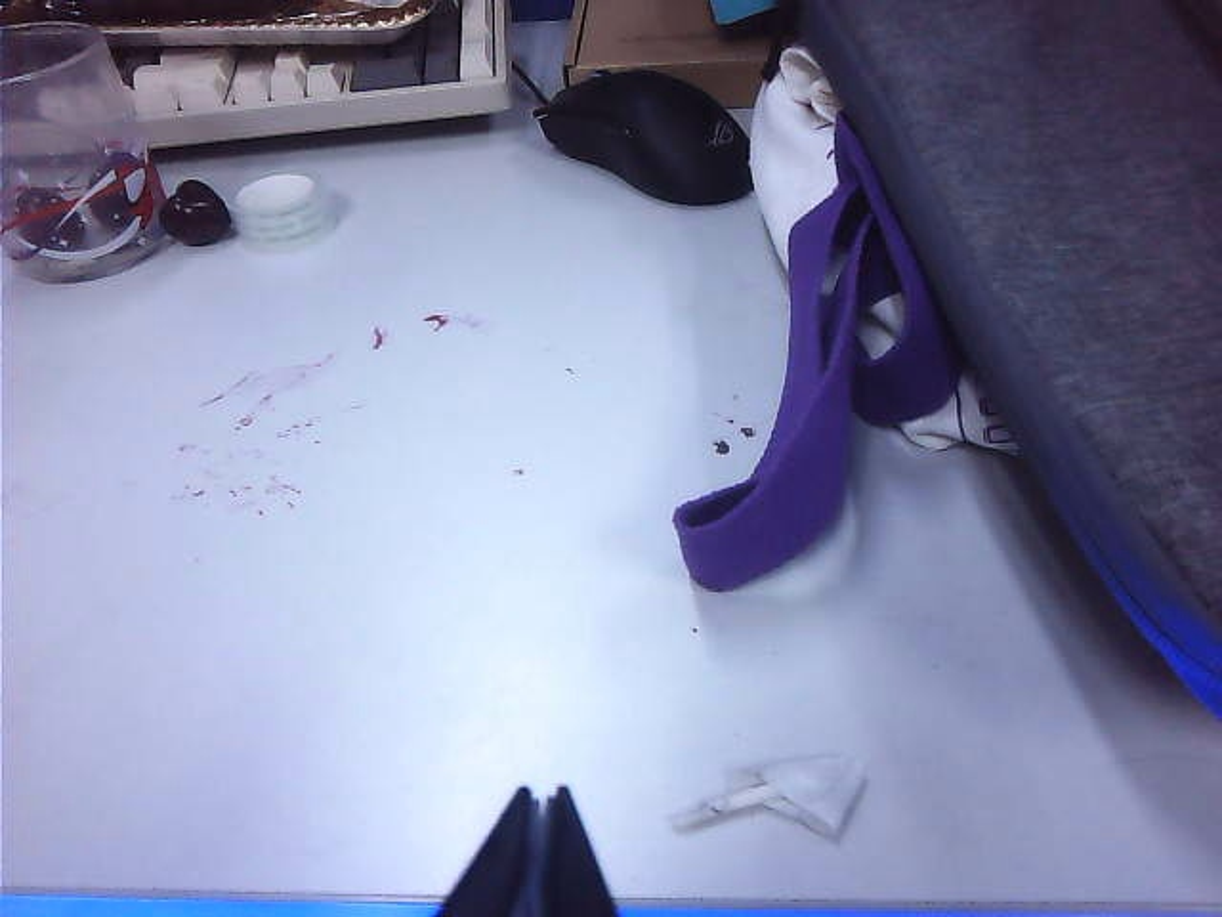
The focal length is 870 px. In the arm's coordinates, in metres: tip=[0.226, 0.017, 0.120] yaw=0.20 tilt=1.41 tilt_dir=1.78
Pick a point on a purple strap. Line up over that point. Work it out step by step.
Purple strap: pixel (812, 409)
Spot straight below the gripper: below the picture
Error right in the picture ≈ 0.054 m
Error up in the picture ≈ 0.139 m
Picture right, in the arm's axes = (cos(yaw), sin(yaw)) = (cos(0.20), sin(0.20)) = (0.980, 0.199)
Picture up, in the arm's axes = (-sin(yaw), cos(yaw)) = (-0.199, 0.980)
Move = error right × picture right + error up × picture up = 0.054 × (0.980, 0.199) + 0.139 × (-0.199, 0.980) = (0.025, 0.147) m
New position = tip + move = (0.226, 0.017) + (0.025, 0.147) = (0.251, 0.164) m
Length of the move = √(0.025² + 0.147²) = 0.149 m
Lined up before the move (within 0.02 m)? 0.149 ≥ 0.02, so no
